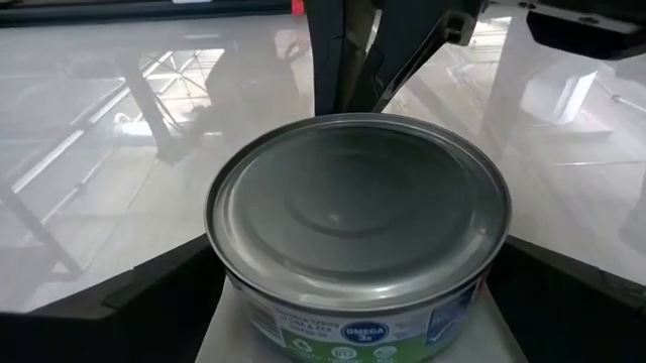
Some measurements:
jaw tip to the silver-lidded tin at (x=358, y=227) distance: 2.5 cm.
